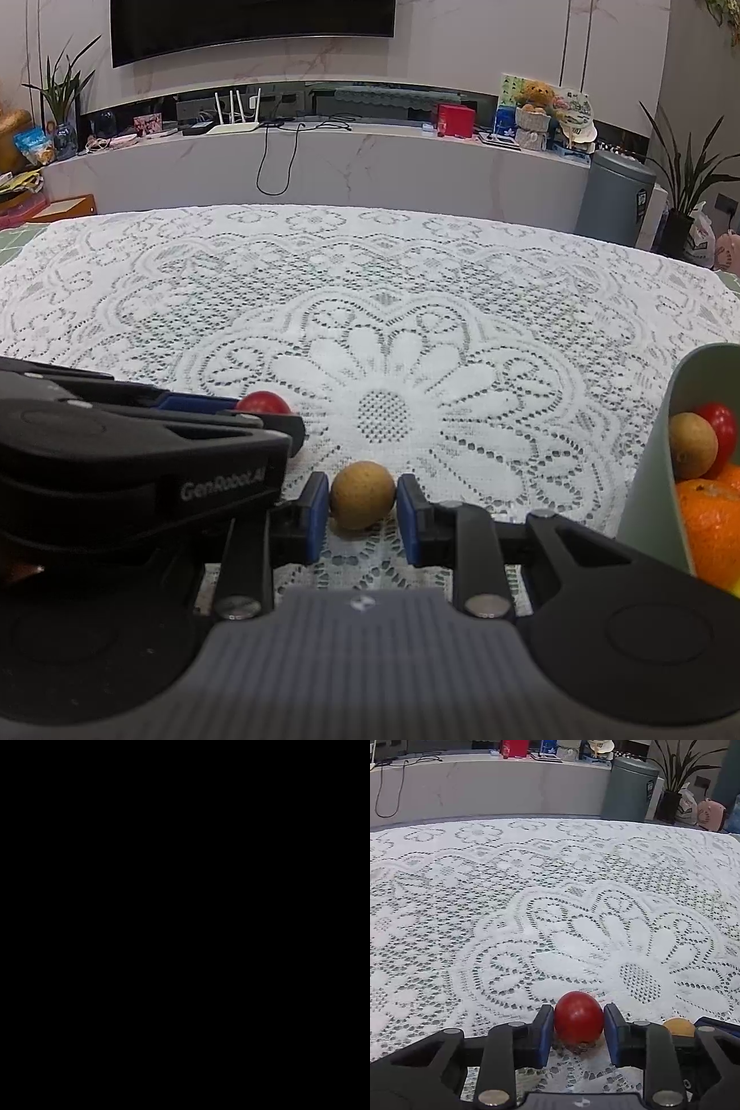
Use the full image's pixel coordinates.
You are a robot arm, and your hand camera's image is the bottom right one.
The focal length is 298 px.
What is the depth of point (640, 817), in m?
1.525
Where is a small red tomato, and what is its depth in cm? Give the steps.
Pixel: (578, 1013)
Edges: (579, 990), (579, 1047)
Apparent size = 1047 - 990 = 57 px
True size ≈ 3.0 cm
Depth = focal length * true size / apparent size = 298 * 3.0 / 57 = 15.7 cm
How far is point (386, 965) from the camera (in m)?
0.172
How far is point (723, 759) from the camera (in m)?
1.908
